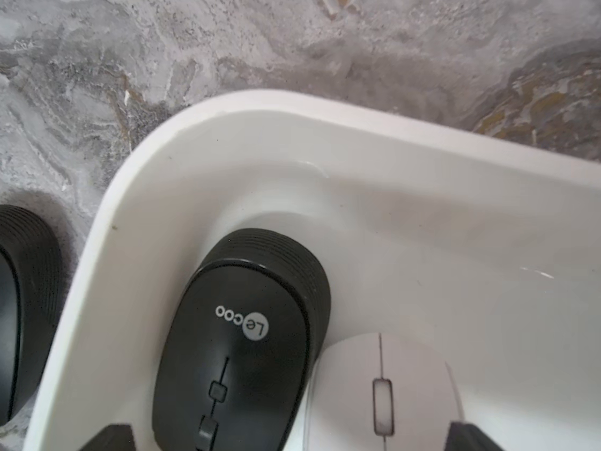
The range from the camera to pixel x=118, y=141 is 18.4 centimetres.
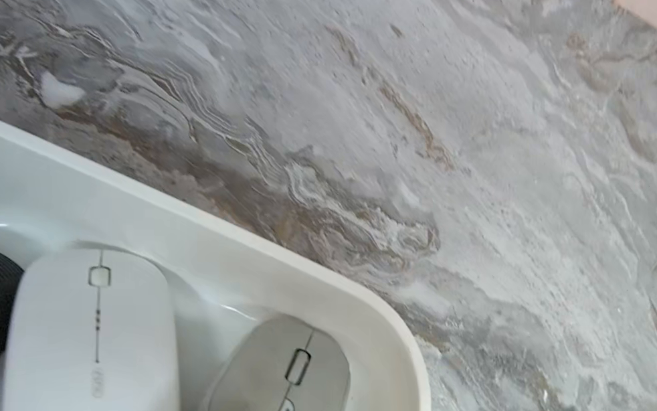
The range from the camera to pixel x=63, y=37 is 29.6 centimetres.
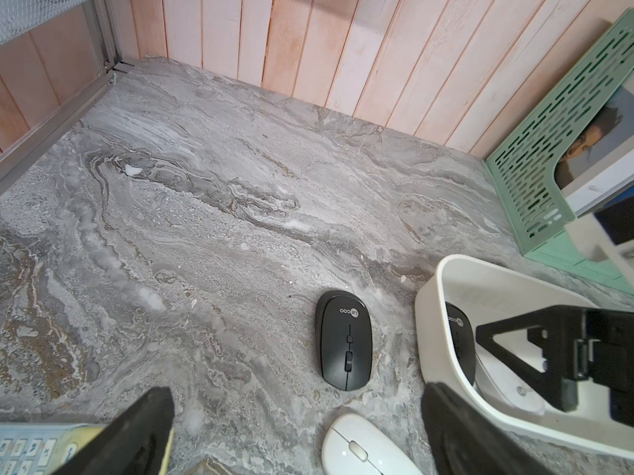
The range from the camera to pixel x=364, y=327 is 27.6 centimetres.
